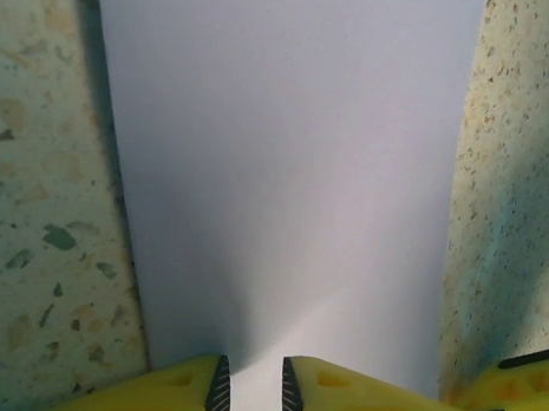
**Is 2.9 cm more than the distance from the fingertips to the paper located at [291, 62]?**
No.

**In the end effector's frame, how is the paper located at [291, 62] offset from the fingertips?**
0.6 cm to the right / 5.9 cm up / 1.9 cm forward.

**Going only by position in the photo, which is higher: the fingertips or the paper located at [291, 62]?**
The paper located at [291, 62].

